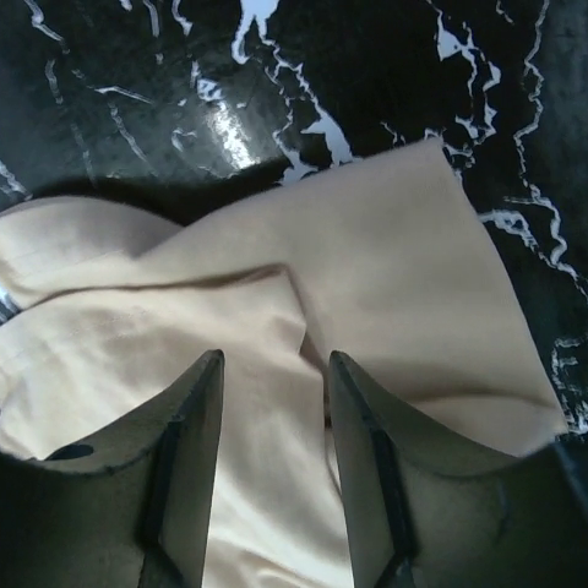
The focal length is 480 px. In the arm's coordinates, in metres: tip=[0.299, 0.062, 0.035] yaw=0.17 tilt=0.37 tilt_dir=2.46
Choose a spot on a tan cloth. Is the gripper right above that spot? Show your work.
Tan cloth: at (369, 260)
Spot straight below the gripper: (287, 328)
Error right in the image ≈ 0.024 m
Error up in the image ≈ 0.025 m
Image right, in the arm's axes = (cos(yaw), sin(yaw)) = (cos(0.17), sin(0.17)) = (0.986, 0.169)
Image up, in the arm's axes = (-sin(yaw), cos(yaw)) = (-0.169, 0.986)
Move = error right · image right + error up · image up = 0.024 · (0.986, 0.169) + 0.025 · (-0.169, 0.986) = (0.019, 0.029) m
New position = tip + move = (0.299, 0.062) + (0.019, 0.029) = (0.318, 0.091) m
Distance to move = √(0.019² + 0.029²) = 0.035 m
Lined up (within 0.02 m)? 0.035 ≥ 0.02, so no
